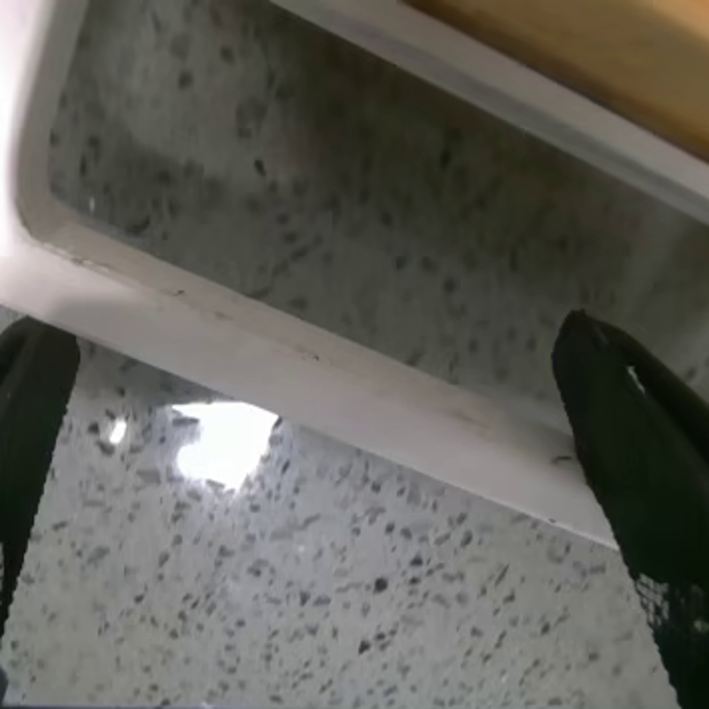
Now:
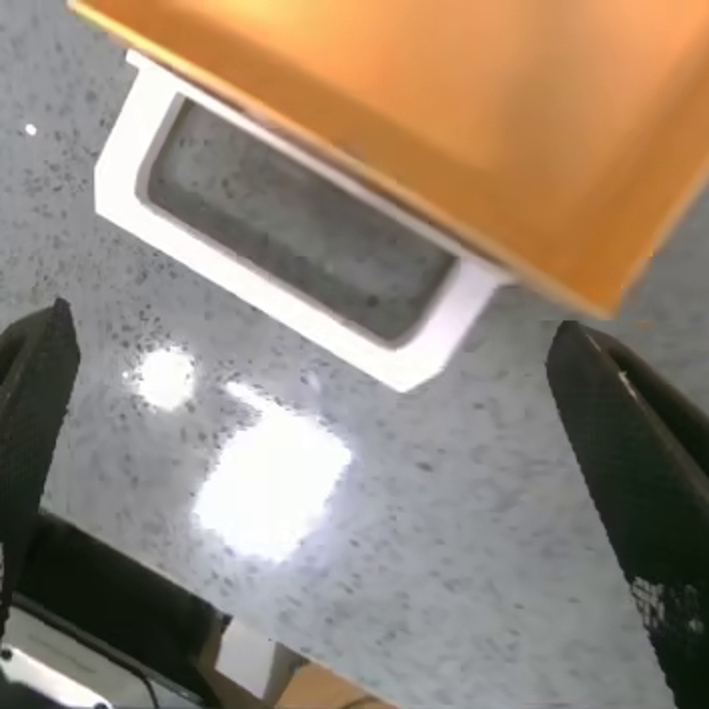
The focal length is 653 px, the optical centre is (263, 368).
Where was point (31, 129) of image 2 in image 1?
out of view
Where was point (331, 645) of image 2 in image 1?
out of view
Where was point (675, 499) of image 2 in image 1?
on the gripper
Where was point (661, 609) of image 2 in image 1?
on the gripper
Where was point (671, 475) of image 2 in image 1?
on the gripper
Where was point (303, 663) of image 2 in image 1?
out of view
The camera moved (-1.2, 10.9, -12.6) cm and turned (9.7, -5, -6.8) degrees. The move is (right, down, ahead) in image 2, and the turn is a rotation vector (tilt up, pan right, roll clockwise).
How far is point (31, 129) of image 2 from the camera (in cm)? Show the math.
In image 1: out of view, so can't triangulate
Depth ≈ 26.9 cm
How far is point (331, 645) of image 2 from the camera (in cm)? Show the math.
In image 1: out of view, so can't triangulate
Depth ≈ 30.1 cm
